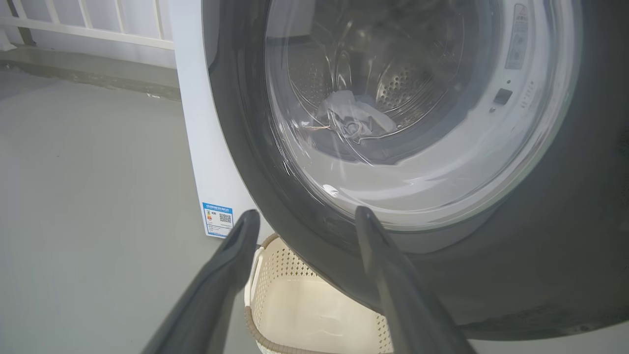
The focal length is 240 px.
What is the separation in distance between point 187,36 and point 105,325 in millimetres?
496

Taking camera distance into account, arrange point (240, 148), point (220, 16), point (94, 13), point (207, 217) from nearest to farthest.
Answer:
point (220, 16) < point (240, 148) < point (207, 217) < point (94, 13)

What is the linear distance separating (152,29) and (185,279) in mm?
989

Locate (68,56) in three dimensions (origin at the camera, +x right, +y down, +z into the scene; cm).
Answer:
(-110.9, -51.4, 102.3)

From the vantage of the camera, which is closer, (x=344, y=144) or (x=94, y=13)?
(x=344, y=144)

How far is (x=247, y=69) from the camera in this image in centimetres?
31.2

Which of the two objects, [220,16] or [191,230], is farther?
[191,230]

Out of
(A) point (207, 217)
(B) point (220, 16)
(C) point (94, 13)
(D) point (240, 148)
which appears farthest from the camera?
(C) point (94, 13)

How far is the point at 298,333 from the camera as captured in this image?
46.0cm

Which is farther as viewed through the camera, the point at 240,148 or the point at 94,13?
the point at 94,13

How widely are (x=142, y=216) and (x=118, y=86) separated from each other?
0.735m

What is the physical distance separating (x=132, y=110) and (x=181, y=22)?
81.5 centimetres

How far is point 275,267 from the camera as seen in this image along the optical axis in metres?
0.501

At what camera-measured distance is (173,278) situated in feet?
1.589

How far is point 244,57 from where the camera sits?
0.305m

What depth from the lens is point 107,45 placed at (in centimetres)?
101.9

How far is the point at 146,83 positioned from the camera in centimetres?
96.2

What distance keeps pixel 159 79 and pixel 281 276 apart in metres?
0.967

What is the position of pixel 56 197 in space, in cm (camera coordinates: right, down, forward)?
(-64.8, 6.7, 57.6)

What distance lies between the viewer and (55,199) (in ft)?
1.873

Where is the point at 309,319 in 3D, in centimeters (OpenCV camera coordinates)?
(-1.1, 30.0, 48.3)

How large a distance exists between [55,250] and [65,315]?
0.534 ft

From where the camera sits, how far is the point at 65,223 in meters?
0.529
